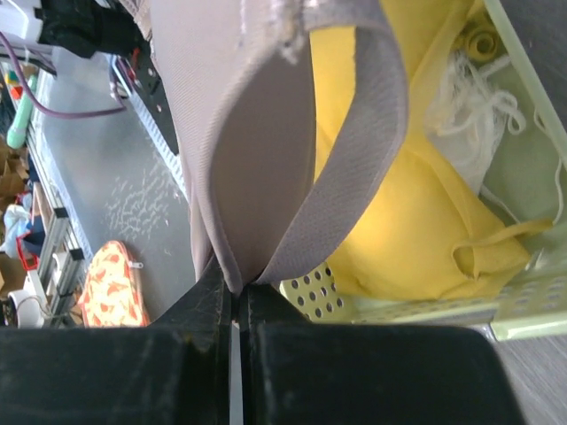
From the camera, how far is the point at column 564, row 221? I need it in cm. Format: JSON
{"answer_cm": 26.3}
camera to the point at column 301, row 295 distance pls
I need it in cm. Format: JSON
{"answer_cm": 32.4}
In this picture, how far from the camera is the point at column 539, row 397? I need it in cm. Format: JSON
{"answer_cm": 28.6}
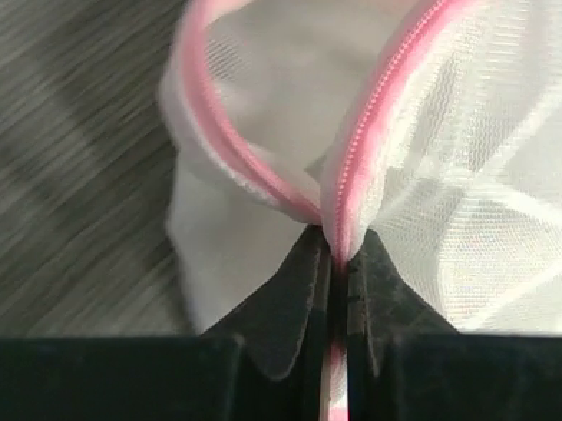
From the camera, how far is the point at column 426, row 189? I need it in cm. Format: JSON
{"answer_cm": 12.8}
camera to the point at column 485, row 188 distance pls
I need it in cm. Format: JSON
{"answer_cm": 13.3}
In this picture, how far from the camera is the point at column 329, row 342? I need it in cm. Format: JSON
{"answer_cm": 10.1}
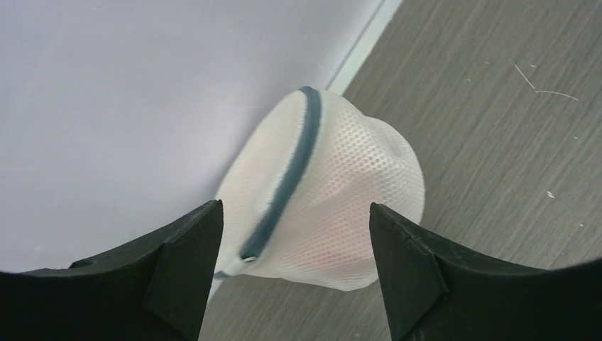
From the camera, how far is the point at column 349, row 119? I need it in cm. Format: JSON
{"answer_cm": 19.7}
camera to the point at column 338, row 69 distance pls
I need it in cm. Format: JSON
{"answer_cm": 35.7}
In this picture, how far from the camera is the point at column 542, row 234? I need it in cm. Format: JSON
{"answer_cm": 23.7}
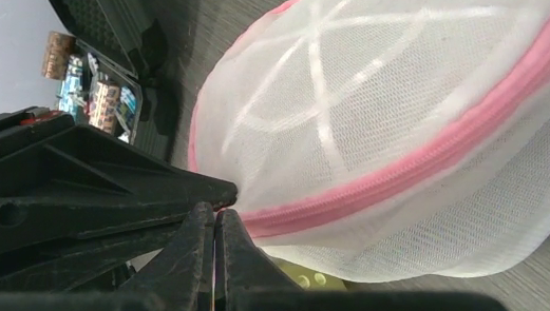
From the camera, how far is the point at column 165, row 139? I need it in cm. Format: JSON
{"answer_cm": 51.4}
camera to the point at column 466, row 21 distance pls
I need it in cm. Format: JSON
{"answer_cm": 15.8}
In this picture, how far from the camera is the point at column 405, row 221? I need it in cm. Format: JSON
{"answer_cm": 17.9}
